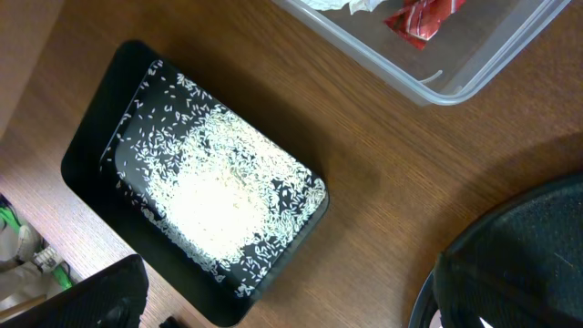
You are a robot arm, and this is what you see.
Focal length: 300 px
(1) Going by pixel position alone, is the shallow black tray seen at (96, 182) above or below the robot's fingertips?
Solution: Above.
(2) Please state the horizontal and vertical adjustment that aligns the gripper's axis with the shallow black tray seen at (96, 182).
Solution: Left by 24.3 centimetres and down by 10.7 centimetres.
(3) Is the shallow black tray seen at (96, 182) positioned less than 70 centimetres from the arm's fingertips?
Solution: Yes.
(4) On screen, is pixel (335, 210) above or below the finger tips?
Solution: Above.
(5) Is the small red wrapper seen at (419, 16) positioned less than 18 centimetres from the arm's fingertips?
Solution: No.
